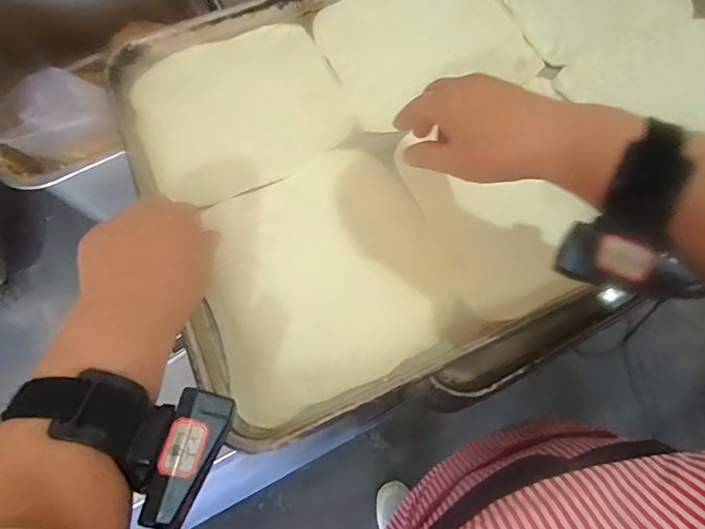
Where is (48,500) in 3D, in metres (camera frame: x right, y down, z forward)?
(-0.132, 0.103, 0.231)

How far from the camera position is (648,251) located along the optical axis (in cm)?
26.3

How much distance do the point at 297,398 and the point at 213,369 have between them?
6.5 cm

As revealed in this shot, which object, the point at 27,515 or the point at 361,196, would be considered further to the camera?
the point at 361,196

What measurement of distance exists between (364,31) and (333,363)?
0.334 m

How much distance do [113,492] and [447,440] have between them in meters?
1.028

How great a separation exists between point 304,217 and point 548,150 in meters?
0.210

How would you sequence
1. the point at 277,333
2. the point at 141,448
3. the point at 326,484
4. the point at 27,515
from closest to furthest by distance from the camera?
the point at 27,515 < the point at 141,448 < the point at 277,333 < the point at 326,484

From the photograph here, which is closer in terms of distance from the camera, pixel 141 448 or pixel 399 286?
pixel 141 448

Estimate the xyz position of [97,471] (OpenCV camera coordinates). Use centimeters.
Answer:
(-12.3, 10.0, 25.4)

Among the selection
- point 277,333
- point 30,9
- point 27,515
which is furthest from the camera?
point 30,9

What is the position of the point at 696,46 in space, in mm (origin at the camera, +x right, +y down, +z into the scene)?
(345, -219, 445)

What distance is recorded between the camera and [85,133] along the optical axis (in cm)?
47.7

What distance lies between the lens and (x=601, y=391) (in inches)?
50.20

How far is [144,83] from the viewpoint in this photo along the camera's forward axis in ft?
1.543

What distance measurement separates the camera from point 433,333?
371mm

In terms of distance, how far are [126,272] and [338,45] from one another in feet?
1.029

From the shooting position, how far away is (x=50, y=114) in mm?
478

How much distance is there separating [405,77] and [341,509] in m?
1.100

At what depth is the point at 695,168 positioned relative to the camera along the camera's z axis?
0.243m

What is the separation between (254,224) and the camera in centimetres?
41.0

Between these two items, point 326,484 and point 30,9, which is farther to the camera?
point 326,484

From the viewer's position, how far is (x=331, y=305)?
15.28 inches
